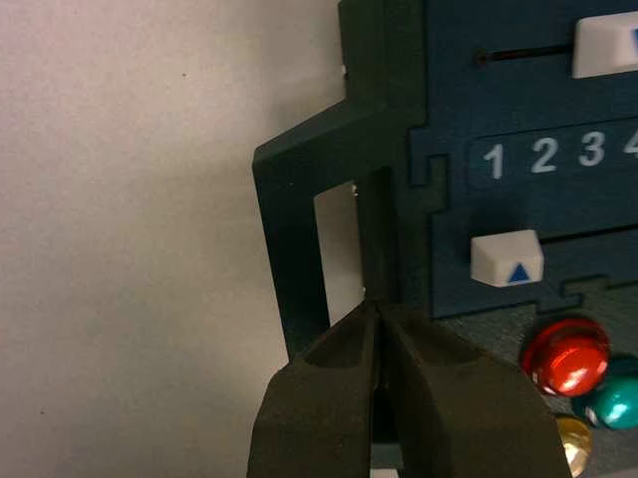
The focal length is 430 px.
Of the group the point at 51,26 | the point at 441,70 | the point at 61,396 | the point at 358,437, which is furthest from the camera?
the point at 61,396

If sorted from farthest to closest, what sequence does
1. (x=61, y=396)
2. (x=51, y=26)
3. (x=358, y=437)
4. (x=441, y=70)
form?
1. (x=61, y=396)
2. (x=51, y=26)
3. (x=441, y=70)
4. (x=358, y=437)

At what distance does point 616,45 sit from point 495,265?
0.206 ft

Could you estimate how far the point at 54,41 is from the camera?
0.173 metres

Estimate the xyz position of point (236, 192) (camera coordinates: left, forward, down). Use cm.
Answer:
(3.8, 20.3, -2.1)

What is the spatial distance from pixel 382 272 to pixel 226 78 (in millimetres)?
106

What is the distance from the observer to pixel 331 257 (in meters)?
0.215

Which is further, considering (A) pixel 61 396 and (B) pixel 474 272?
(A) pixel 61 396

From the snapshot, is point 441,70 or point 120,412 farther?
point 120,412

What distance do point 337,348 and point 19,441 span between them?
23.9cm

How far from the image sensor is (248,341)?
234mm

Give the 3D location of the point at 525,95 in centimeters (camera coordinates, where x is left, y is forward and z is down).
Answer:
(-5.6, 11.3, -3.9)

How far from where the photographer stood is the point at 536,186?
124mm

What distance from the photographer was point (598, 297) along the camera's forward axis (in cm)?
14.4

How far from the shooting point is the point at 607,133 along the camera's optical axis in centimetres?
12.0

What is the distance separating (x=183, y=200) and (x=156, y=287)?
48mm

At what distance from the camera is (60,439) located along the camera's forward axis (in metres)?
0.247

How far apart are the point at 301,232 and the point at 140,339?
0.470ft

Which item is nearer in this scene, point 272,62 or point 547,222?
point 547,222

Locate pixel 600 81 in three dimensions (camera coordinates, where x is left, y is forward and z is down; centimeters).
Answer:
(-7.8, 11.4, -4.4)

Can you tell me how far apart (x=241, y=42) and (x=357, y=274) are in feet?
0.390

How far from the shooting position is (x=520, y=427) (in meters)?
0.068

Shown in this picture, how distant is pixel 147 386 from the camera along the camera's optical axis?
239 mm
